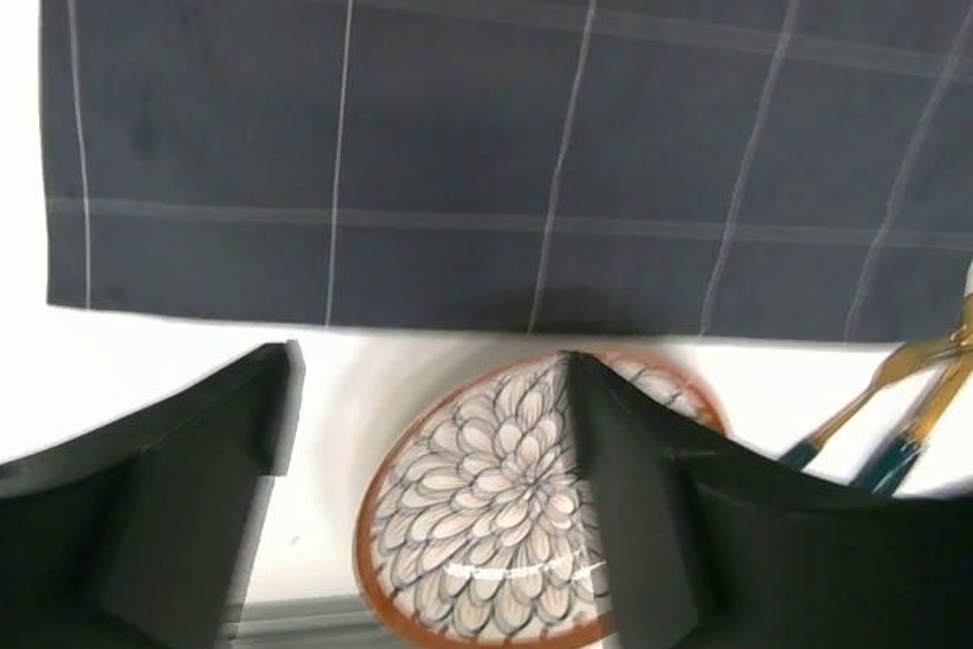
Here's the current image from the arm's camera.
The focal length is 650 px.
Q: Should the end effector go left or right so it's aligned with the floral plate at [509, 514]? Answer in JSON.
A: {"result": "right"}
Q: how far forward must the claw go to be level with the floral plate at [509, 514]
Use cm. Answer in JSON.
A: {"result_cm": 4.9}
